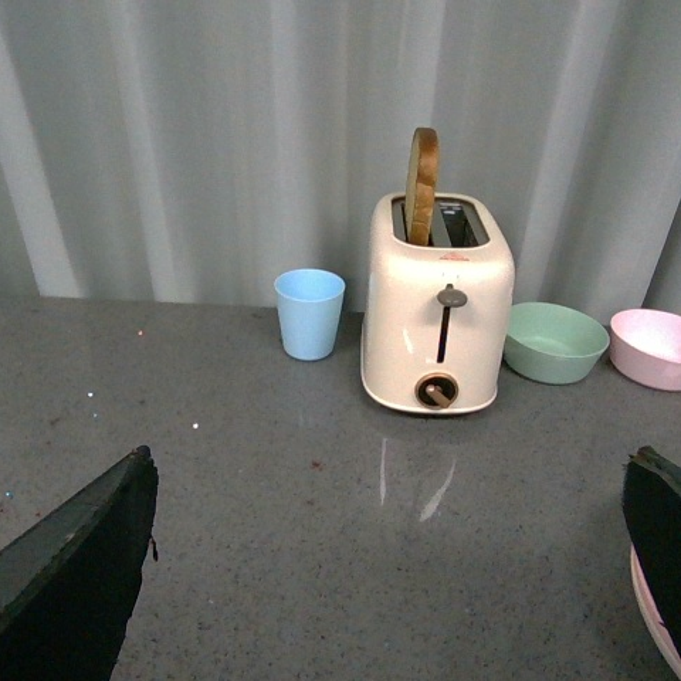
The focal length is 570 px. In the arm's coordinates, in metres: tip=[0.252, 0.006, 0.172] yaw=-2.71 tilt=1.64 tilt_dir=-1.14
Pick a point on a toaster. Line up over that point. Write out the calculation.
Toaster: pixel (437, 297)
Spot straight below the gripper: below the image
Error right in the image ≈ 0.079 m
Error up in the image ≈ 0.356 m
Image right, in the arm's axes = (cos(yaw), sin(yaw)) = (cos(-2.71), sin(-2.71)) = (-0.908, -0.418)
Image up, in the arm's axes = (-sin(yaw), cos(yaw)) = (0.418, -0.908)
Move = error right * image right + error up * image up = 0.079 * (-0.908, -0.418) + 0.356 * (0.418, -0.908) = (0.077, -0.356) m
New position = tip + move = (0.252, 0.006) + (0.077, -0.356) = (0.329, -0.350) m
Length of the move = sqrt(0.077^2 + (-0.356)^2) = 0.364 m
Already lined up (within 0.02 m)? 0.364 >= 0.02, so no
